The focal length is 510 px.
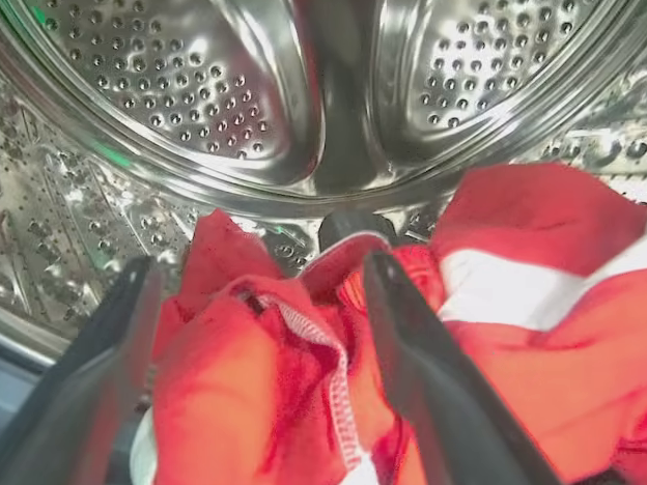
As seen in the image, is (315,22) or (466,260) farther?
(315,22)

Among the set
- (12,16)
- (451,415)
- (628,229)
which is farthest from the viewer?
(12,16)

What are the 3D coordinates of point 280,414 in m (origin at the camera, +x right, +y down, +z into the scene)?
(-0.012, 0.048, 0.141)

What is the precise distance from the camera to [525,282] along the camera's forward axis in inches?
6.10

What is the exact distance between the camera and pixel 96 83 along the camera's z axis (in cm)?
37.7

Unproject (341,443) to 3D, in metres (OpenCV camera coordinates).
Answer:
(0.004, 0.052, 0.134)

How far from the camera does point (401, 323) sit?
0.09 metres

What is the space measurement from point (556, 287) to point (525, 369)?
30mm

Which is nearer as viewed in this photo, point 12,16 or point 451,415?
point 451,415

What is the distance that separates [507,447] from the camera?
2.61 inches

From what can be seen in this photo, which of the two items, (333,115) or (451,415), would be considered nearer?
(451,415)

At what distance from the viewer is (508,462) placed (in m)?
0.07

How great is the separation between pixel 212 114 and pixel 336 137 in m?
0.10

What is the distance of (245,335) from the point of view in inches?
5.82

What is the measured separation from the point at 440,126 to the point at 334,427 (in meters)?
0.32

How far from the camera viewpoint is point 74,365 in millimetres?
74

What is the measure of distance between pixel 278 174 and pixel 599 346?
318mm

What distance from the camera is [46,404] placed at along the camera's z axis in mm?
67

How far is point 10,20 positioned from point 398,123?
0.30 m

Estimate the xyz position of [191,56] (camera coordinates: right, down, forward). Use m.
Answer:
(-0.101, -0.143, 0.373)

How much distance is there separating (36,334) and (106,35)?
28.0 cm

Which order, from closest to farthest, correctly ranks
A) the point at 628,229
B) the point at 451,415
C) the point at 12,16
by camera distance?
the point at 451,415 < the point at 628,229 < the point at 12,16

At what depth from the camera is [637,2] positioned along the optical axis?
34.7 centimetres
